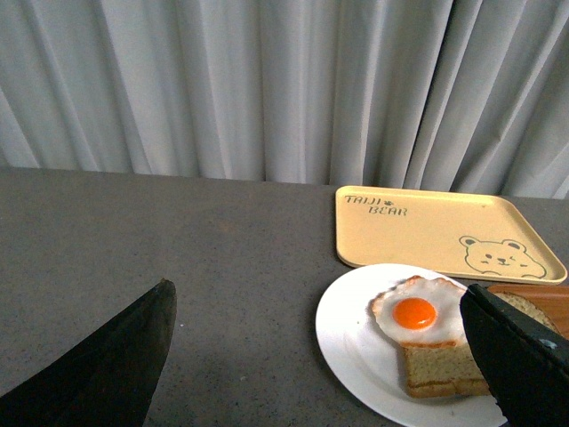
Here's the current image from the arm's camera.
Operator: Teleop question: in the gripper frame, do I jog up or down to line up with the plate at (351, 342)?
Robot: Move the gripper down.
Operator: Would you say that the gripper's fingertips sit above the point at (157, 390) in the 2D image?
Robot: Yes.
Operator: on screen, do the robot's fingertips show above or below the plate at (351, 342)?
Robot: In the photo, the robot's fingertips are above the plate at (351, 342).
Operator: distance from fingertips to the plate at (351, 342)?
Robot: My estimate: 11.9 inches.
